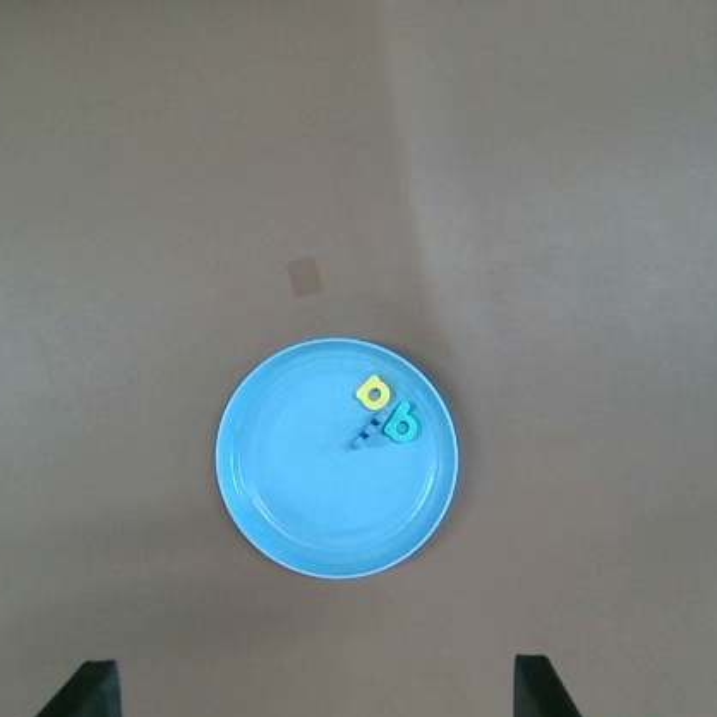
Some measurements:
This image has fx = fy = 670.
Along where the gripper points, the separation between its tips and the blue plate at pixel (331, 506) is 0.40 m.
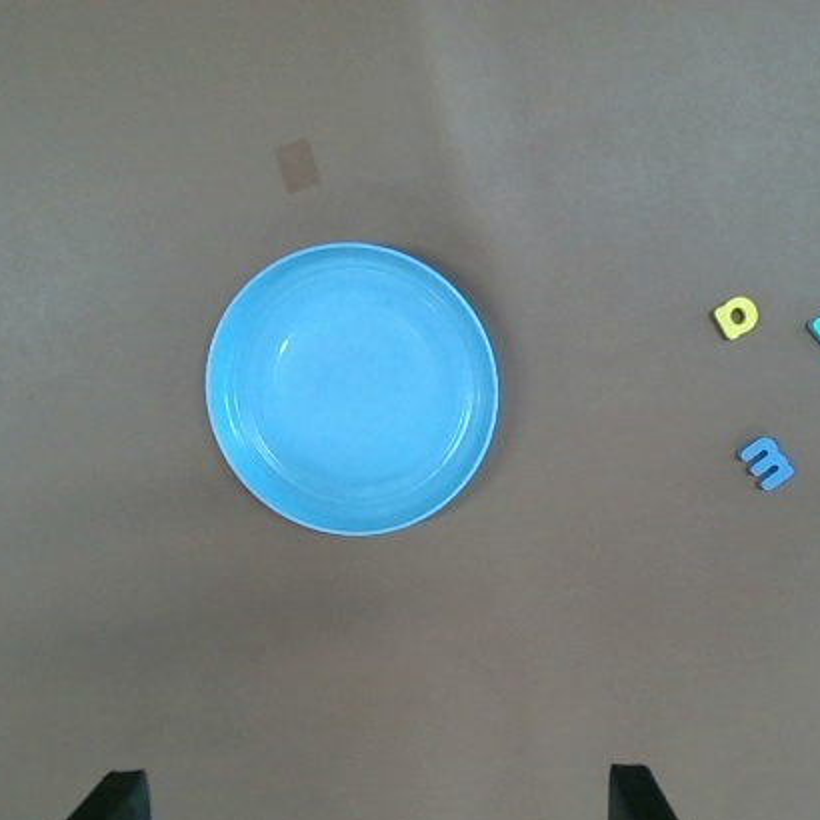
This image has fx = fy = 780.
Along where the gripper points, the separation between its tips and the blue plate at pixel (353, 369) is 0.38 m.
